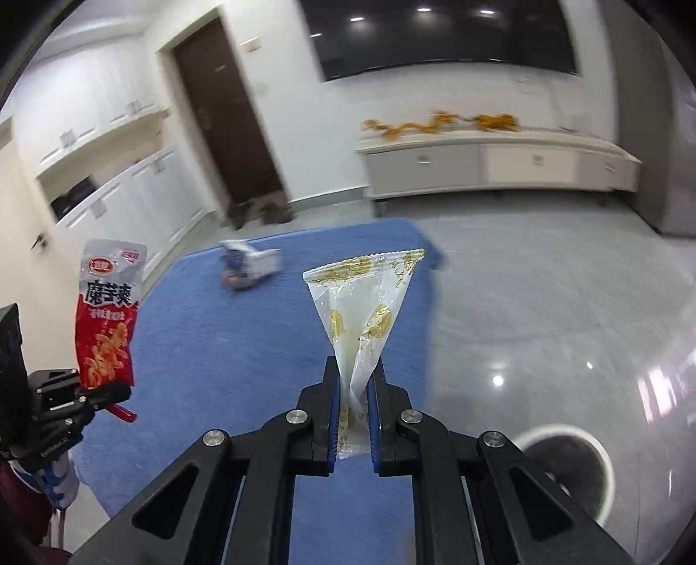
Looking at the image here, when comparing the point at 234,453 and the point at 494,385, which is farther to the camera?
the point at 494,385

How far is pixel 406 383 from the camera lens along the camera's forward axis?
0.770 ft

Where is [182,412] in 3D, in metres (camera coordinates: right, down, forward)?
(-0.212, 0.145, 0.260)

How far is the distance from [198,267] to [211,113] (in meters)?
2.335

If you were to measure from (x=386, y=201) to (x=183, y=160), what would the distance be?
6.614 feet

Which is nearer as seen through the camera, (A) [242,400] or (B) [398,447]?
(B) [398,447]

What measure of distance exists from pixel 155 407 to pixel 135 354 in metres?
0.168

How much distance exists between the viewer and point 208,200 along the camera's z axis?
2.285 m

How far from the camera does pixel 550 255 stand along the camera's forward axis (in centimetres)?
91.1

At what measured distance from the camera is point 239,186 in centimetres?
238.7

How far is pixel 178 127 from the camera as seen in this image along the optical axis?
68.27 inches

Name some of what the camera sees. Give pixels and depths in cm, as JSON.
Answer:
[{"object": "white TV cabinet", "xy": [492, 165], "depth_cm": 112.0}, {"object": "dark door", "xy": [225, 113], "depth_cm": 184.3}, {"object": "blue rug", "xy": [260, 339], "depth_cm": 32.0}]

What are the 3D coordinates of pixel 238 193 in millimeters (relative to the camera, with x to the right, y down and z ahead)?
(-1182, -1055, 2456)

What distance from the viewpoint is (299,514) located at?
0.162 meters

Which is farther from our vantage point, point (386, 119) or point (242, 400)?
point (386, 119)

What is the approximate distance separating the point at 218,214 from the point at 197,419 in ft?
8.661

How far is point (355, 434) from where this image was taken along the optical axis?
10.4cm

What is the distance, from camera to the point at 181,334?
37.4 cm
